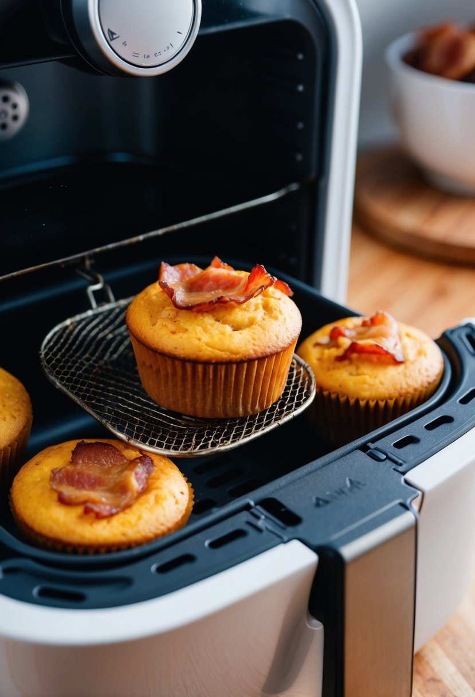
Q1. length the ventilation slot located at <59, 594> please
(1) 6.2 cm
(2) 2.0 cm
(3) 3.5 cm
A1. (2) 2.0 cm

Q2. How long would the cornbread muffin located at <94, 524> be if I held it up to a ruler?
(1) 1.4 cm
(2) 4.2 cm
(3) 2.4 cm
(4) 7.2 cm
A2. (4) 7.2 cm

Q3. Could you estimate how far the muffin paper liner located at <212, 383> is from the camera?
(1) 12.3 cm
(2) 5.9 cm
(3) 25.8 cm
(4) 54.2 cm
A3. (4) 54.2 cm

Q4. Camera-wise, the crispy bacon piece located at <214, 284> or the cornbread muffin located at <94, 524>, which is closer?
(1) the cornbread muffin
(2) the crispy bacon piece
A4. (1) the cornbread muffin

